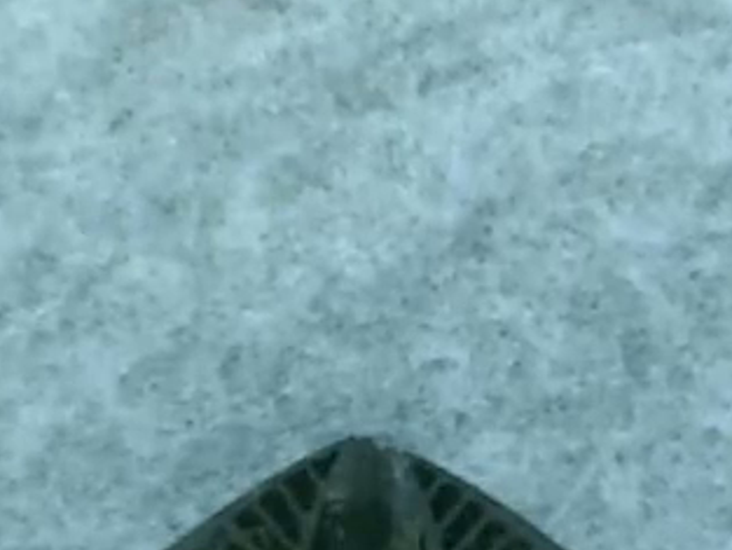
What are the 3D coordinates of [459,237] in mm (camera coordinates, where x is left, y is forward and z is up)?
(-12, 130, 5)

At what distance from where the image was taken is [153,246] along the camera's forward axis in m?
0.134

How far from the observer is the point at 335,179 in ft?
0.436

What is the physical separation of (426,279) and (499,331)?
11 mm

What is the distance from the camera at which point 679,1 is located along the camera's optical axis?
13.2 centimetres

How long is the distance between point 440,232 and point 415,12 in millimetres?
29

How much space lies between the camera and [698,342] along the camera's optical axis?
0.411 ft

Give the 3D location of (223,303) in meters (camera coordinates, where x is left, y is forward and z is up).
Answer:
(0.018, 0.132, -0.003)

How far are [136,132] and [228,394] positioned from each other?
0.117 feet

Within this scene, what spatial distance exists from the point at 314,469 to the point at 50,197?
50 millimetres

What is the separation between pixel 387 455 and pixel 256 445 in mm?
18

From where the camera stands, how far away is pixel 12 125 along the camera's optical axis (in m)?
0.139

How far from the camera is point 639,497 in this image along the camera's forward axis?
0.124 meters

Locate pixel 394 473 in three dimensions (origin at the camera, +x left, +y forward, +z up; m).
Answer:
(-0.003, 0.115, -0.022)

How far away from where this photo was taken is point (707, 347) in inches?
4.92

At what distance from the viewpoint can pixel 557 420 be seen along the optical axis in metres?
0.126

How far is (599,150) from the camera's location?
13.0 cm
